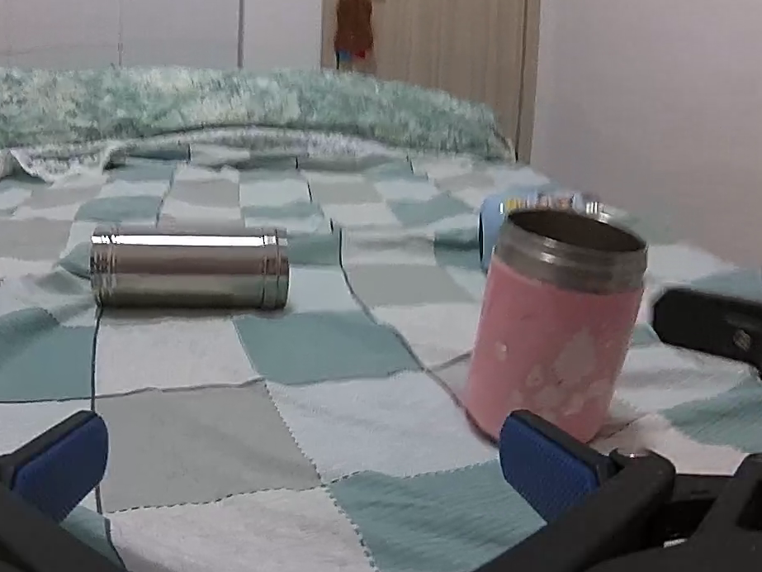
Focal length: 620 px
Which side edge of the image does the steel cup located at <188, 269> fail to be nearer to than the pink cup located at <555, 325>, right or left?
a. left
b. right
b

Would the steel cup located at <188, 269> need a longer hook than the pink cup located at <555, 325> to pull it in to the camera?
a. no
b. yes
b

From the camera's view, to catch the pink cup located at <555, 325> before it topples sideways into the steel cup located at <188, 269>, put the support on its right or left side?
a. left
b. right
a

